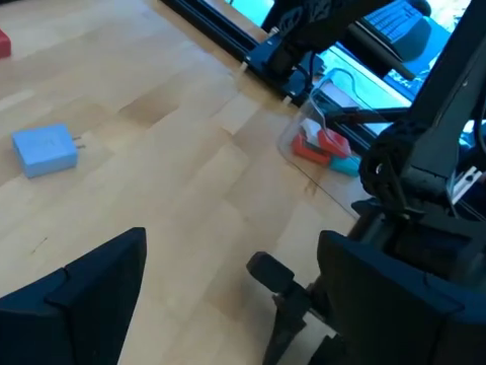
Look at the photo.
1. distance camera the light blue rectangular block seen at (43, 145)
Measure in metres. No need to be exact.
Approximately 0.35 m.
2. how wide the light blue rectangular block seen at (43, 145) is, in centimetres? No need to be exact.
Best guess: 6 cm.
